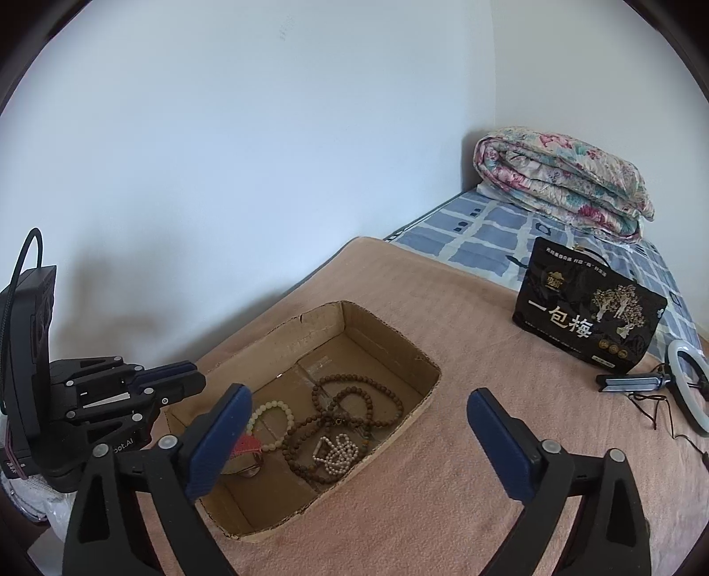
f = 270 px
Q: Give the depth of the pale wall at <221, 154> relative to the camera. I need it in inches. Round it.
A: It's 12 in away.
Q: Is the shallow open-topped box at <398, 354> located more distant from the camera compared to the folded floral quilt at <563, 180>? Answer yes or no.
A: no
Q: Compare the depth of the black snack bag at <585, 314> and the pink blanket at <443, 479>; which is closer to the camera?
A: The pink blanket is closer.
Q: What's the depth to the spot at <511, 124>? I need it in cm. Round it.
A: It's about 103 cm away.
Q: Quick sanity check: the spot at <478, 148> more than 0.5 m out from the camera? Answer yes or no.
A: yes
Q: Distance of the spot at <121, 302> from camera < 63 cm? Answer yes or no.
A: yes
